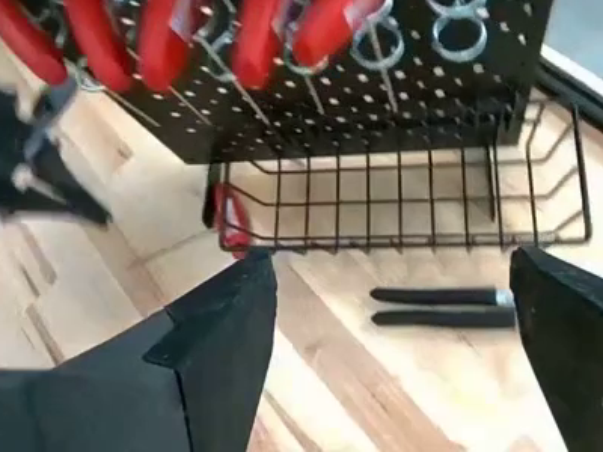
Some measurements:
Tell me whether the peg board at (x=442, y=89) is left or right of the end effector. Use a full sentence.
Compared with the jaws, the peg board is off to the right.
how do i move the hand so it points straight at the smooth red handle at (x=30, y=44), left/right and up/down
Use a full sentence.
Before approaching the smooth red handle at (x=30, y=44), the arm must first move 15.7 cm left and 3.7 cm up.
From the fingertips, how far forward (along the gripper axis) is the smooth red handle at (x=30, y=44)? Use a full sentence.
For the fingertips to be even with the smooth red handle at (x=30, y=44), the arm must advance 13.3 cm.
